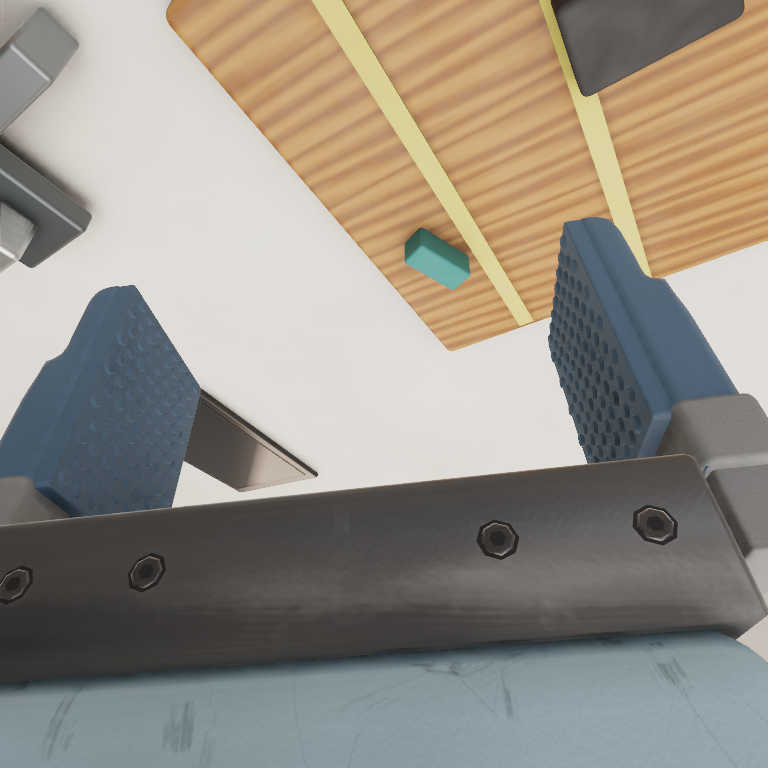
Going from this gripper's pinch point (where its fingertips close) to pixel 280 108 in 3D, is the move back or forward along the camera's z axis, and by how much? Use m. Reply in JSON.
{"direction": "forward", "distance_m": 0.260}

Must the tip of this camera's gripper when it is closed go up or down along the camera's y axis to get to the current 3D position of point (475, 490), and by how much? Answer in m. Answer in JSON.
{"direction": "down", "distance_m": 0.030}

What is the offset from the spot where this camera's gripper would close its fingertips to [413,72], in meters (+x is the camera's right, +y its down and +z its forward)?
(0.027, -0.200, 0.238)

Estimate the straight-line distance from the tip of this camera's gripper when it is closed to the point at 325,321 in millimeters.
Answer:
497

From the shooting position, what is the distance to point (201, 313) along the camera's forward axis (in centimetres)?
61.2

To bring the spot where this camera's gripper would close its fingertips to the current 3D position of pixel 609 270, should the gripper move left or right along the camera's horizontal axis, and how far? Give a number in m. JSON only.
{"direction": "right", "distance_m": 0.049}

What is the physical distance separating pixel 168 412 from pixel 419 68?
33.6 cm

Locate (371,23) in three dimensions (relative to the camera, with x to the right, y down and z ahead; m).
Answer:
(-0.008, -0.234, 0.343)

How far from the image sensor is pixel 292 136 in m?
0.41

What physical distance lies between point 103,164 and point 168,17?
0.518ft

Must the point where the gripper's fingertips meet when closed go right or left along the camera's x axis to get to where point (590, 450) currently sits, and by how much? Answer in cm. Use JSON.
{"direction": "right", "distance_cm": 5.0}

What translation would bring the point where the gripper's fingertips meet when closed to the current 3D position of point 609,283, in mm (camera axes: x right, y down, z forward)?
(48, -2, -33)

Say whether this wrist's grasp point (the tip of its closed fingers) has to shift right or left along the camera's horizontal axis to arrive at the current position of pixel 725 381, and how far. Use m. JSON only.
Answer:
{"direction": "right", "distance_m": 0.058}

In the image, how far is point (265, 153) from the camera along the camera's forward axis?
0.44 m

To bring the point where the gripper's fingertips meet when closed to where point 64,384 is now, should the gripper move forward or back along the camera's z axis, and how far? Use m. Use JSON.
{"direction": "back", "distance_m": 0.030}

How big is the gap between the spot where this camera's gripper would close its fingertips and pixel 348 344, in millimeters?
527

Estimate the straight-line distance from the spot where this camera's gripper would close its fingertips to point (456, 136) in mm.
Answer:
332

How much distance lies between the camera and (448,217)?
0.47 m

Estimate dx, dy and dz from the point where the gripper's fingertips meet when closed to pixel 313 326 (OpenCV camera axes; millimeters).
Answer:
(-77, -51, 497)

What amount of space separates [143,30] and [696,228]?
1.547ft
